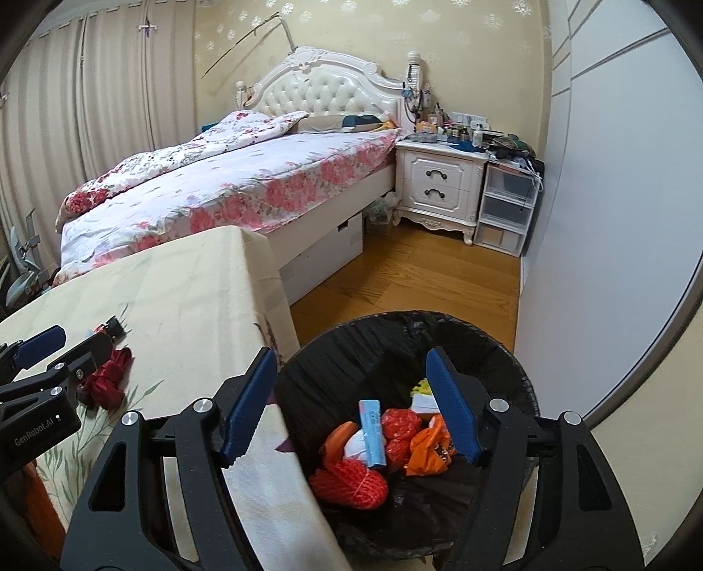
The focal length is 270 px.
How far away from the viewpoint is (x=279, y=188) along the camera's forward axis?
808mm

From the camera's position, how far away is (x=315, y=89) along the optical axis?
1.736 metres

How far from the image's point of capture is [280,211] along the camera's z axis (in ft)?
2.738

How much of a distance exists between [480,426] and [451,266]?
138.3 cm

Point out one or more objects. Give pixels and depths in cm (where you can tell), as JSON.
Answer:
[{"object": "bin", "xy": [396, 325], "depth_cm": 32.5}, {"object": "orange-red net", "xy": [352, 479]}, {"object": "orange wrapper", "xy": [429, 448], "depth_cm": 22.4}, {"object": "light blue tube", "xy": [372, 433], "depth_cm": 25.0}, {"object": "white slip", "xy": [424, 402], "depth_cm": 28.4}]

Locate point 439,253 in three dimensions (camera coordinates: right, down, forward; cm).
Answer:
(48.2, -16.6, 145.0)

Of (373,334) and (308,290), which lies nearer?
(373,334)

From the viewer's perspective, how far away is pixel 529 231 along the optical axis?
1.355 metres

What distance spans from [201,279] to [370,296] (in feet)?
3.134

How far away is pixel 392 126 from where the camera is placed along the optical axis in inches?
62.35

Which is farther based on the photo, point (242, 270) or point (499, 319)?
point (499, 319)

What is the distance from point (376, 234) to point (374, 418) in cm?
141.1

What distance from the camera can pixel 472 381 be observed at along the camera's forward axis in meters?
0.087

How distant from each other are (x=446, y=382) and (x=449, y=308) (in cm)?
110.0

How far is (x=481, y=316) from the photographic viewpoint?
1.072 meters

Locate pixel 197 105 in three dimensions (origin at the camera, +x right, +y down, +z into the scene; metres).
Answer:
(-1.754, -2.014, 2.191)

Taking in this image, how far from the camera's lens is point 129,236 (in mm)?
448

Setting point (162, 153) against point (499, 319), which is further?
point (162, 153)
